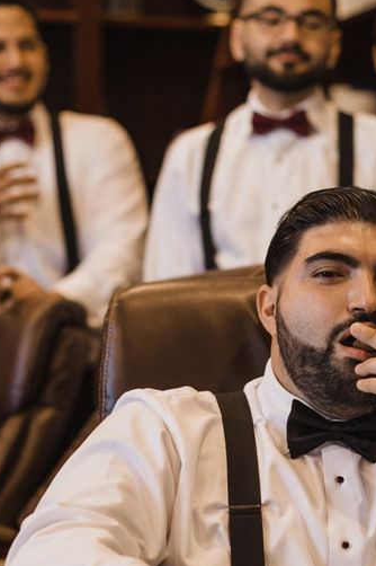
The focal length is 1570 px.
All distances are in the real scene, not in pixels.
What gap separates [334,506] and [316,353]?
7.8 inches

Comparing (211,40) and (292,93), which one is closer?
(292,93)

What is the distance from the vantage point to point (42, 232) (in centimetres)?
414

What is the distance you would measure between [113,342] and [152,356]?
0.06 meters

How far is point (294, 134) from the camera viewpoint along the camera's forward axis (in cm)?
374

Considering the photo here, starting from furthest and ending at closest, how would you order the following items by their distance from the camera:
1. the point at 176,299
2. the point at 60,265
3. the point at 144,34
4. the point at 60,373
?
the point at 144,34
the point at 60,265
the point at 60,373
the point at 176,299

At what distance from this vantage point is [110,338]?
7.18ft

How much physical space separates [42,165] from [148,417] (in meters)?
2.35

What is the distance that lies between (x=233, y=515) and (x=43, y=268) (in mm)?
2349

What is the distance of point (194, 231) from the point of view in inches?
147

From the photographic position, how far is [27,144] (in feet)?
13.9

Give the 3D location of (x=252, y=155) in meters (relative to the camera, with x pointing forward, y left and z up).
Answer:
(3.77, -0.16, 0.31)

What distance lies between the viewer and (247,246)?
12.0ft

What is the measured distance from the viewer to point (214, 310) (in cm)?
223

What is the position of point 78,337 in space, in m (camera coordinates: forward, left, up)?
(3.42, 0.24, -0.12)

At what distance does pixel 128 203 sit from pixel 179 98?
4.84 ft

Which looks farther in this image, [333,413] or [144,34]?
[144,34]

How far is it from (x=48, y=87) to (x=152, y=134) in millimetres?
427

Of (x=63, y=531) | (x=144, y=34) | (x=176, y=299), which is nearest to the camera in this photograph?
(x=63, y=531)

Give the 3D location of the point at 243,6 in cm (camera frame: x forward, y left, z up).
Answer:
(378, -13, 66)

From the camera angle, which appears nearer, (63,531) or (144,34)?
(63,531)

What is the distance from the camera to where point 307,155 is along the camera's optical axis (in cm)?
372

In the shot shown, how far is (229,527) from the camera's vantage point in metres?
1.85
